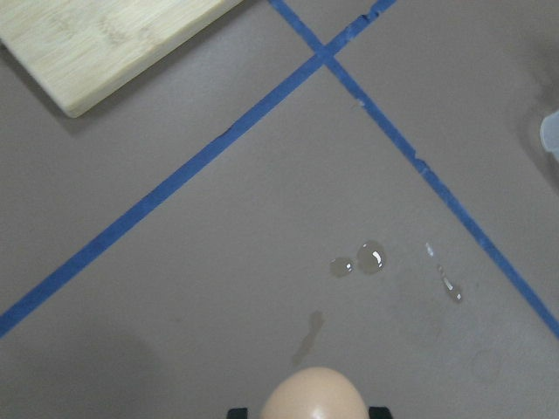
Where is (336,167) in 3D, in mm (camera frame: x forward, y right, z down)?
(291, 41, -32)

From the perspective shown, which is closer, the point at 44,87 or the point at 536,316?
the point at 44,87

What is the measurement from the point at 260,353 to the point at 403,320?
104 mm

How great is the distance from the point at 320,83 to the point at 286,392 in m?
0.214

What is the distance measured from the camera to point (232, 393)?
0.256 meters

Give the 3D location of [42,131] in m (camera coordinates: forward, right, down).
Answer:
(0.248, -0.145, -0.049)

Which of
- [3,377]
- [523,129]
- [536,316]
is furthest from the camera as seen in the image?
[523,129]

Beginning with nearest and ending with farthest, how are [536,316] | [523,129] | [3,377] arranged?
[3,377] → [536,316] → [523,129]

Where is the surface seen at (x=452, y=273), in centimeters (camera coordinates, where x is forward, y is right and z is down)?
(30.2, 12.8, 4.6)

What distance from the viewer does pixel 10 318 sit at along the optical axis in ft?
0.760

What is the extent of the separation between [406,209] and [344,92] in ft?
0.321

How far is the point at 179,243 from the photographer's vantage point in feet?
0.849

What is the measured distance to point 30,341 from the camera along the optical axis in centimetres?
23.2

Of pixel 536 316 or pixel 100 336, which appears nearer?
pixel 100 336

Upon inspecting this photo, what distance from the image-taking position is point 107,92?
0.255 m

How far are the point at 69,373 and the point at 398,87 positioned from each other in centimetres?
29.5

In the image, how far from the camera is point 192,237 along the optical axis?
261 millimetres

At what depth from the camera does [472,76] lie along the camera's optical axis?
12.99 inches

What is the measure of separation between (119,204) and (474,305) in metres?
0.261

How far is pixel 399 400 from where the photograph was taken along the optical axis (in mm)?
281

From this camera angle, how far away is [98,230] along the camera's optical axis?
249 millimetres

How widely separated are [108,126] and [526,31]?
350 millimetres

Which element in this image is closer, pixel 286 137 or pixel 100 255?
pixel 100 255
